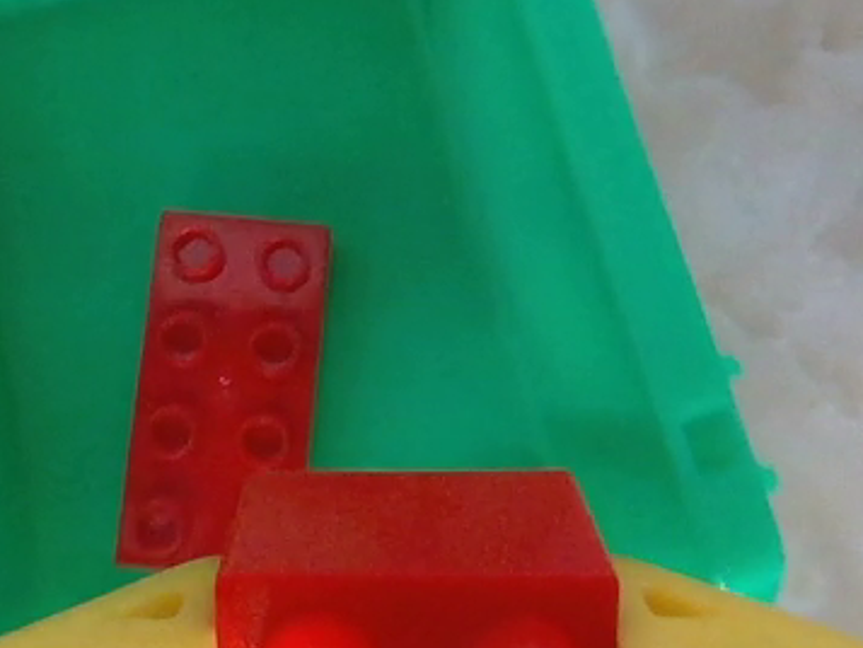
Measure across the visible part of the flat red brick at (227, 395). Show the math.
Physical size ≈ 3.2 cm
Endpoints: (138, 385), (316, 406)
Apparent size = √((316 − 138)² + (406 − 385)²) = 179 px
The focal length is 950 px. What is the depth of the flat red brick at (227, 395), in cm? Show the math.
Distance from the camera = focal length × physical size ÷ apparent size = 950 × 3.2 ÷ 179 = 17.0 cm
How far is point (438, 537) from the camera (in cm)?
7.3
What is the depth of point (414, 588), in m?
0.068
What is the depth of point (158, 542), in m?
0.166
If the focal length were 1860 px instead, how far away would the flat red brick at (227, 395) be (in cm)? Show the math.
Distance from the camera = focal length × physical size ÷ apparent size = 1860 × 3.2 ÷ 179 = 33.3 cm
